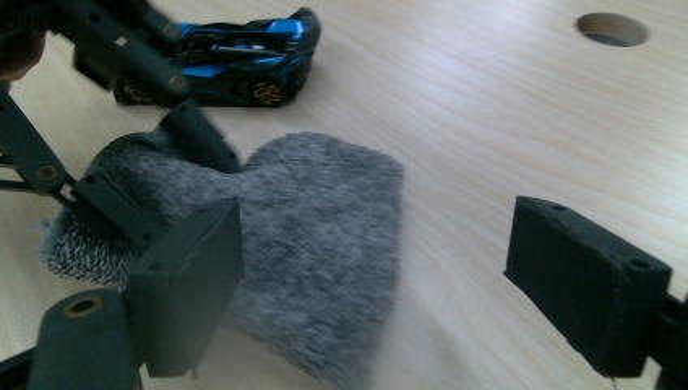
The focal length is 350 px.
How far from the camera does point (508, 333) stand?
14.1 cm

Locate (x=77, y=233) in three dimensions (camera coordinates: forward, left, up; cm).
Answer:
(11.8, 8.9, -1.3)

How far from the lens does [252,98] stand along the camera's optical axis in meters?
0.23

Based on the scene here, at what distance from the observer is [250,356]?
0.464 ft

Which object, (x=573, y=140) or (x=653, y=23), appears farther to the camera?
(x=653, y=23)

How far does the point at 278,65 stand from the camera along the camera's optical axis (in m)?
0.21

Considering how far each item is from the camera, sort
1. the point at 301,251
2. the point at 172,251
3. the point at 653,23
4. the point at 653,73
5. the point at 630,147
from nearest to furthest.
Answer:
the point at 172,251 → the point at 301,251 → the point at 630,147 → the point at 653,73 → the point at 653,23

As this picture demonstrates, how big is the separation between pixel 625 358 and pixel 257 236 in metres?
0.10

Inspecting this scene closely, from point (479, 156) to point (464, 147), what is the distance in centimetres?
1.0

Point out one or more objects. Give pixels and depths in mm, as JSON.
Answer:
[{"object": "glossy blue toy car", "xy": [236, 62], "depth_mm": 217}, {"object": "grey fleece sock", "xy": [317, 244], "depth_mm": 113}]

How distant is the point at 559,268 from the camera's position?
82 millimetres

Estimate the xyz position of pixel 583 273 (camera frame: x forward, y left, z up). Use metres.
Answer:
(0.075, -0.051, -0.017)

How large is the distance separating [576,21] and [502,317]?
0.26 m

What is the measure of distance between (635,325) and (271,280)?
3.36 inches

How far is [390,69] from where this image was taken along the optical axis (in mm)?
249

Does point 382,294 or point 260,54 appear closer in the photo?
point 382,294

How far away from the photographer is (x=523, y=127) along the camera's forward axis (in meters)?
0.21

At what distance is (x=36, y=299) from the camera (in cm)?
16.1
